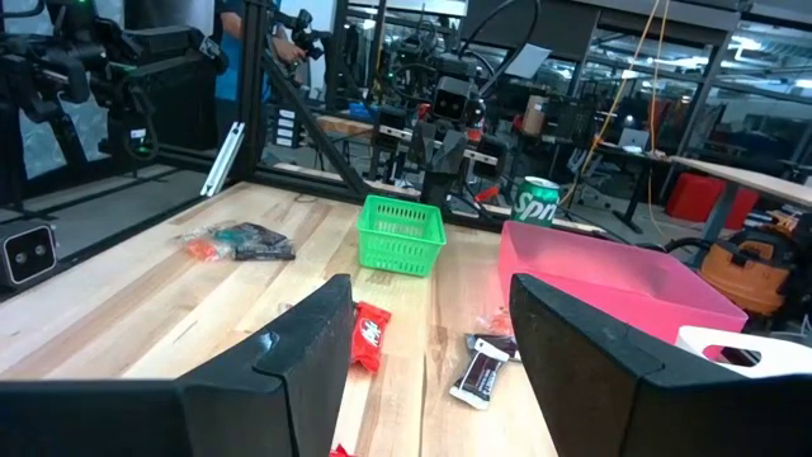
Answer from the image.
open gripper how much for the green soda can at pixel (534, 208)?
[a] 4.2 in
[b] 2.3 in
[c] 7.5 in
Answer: [b] 2.3 in
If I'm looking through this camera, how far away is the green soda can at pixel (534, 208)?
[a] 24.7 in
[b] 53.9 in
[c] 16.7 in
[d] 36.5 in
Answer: [a] 24.7 in
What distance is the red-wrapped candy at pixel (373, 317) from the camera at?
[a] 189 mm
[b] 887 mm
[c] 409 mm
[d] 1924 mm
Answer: [c] 409 mm
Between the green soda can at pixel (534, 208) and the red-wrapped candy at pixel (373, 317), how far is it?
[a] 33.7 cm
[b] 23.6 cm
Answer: [a] 33.7 cm
